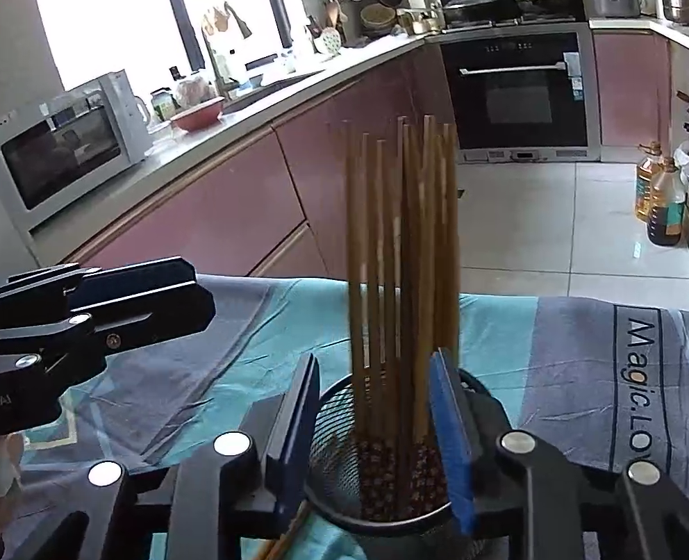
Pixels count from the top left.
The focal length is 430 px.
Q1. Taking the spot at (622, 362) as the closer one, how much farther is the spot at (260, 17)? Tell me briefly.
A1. Looks like 1.68 m.

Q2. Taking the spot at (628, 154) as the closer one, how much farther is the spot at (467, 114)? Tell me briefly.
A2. Looks like 0.34 m.

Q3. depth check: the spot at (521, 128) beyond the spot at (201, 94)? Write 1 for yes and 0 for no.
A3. 1

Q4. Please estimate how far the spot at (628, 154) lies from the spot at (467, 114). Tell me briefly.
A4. About 0.93 m.

